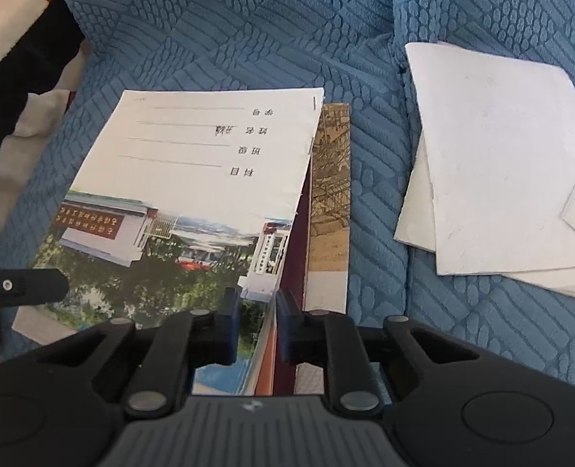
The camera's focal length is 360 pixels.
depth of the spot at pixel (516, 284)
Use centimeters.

That's 18.7 centimeters.

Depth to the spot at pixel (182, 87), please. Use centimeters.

The spot at pixel (182, 87) sits about 29.5 centimeters away.

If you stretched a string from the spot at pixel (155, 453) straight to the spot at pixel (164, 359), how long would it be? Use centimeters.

The distance is about 2.6 centimeters.

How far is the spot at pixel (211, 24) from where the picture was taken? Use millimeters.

Maybe 315 millimeters.

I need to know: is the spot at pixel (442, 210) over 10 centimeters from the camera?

yes

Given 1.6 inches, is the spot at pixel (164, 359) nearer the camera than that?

no

